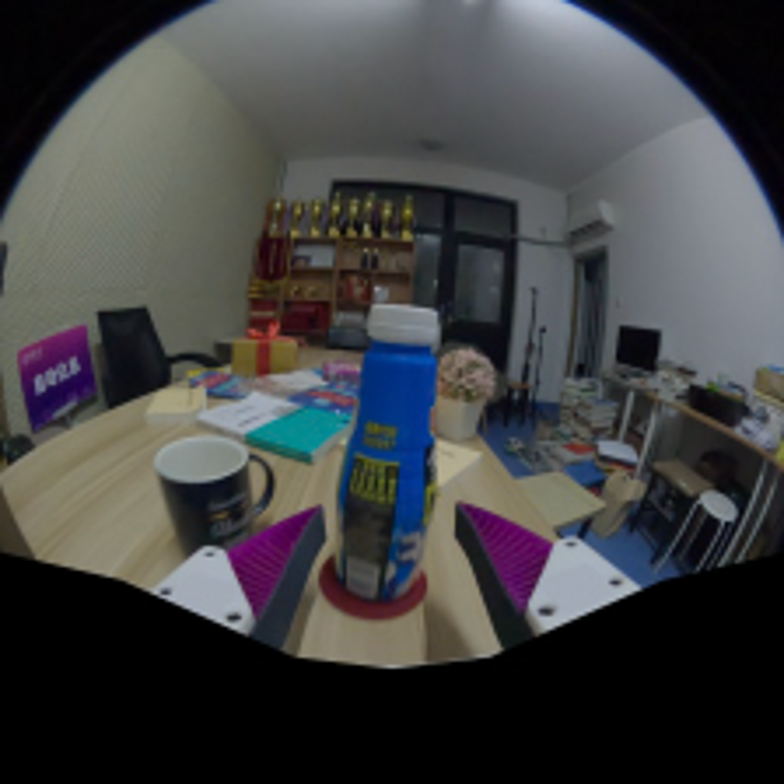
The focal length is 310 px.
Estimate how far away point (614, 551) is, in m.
1.116
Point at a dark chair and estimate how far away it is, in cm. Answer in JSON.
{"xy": [134, 355], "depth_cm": 110.9}
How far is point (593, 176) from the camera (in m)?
2.407
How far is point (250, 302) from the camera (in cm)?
347.4
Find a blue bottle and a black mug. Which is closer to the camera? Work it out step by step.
Blue bottle: pixel (390, 449), depth ~ 12.5 cm
Black mug: pixel (211, 488), depth ~ 16.3 cm
Depths: 12.5 < 16.3
Closer: blue bottle
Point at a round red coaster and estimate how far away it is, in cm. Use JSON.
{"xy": [376, 600], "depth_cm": 14.8}
